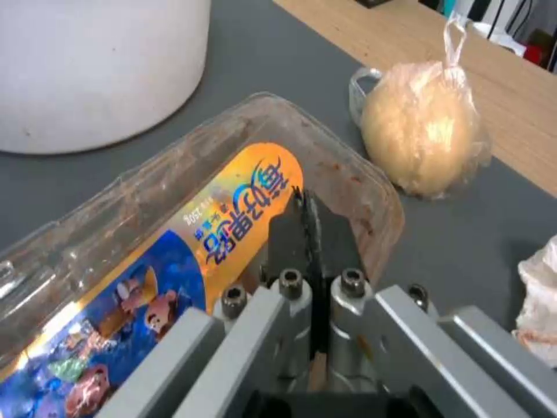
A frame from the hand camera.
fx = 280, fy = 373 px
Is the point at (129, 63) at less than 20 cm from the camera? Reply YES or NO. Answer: YES
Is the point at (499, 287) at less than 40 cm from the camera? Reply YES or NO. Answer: YES
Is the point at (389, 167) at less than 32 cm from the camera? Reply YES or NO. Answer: YES
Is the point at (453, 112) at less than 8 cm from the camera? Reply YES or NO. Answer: NO
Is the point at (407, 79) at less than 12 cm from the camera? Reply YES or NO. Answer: NO
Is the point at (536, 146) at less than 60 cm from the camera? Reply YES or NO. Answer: YES
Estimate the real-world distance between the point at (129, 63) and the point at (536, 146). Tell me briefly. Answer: Roughly 34.9 cm.
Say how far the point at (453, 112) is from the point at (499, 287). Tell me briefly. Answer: Just about 8.6 cm.
